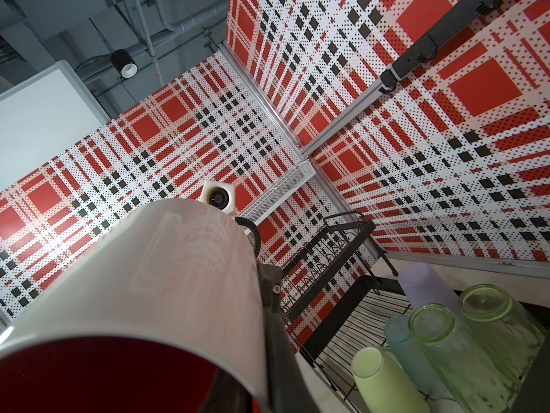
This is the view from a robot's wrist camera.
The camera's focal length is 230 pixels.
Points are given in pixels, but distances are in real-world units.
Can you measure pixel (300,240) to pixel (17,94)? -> The distance from pixel (300,240) to pixel (17,94) is 108 cm.
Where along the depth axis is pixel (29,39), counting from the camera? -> The estimated depth of pixel (29,39) from the camera is 165 cm.
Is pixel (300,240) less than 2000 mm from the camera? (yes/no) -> Yes
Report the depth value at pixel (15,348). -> Looking through the camera, pixel (15,348) is about 5 cm away.
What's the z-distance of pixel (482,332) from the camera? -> Relative to the camera, pixel (482,332) sits at a depth of 37 cm.
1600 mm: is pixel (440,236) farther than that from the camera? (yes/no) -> No
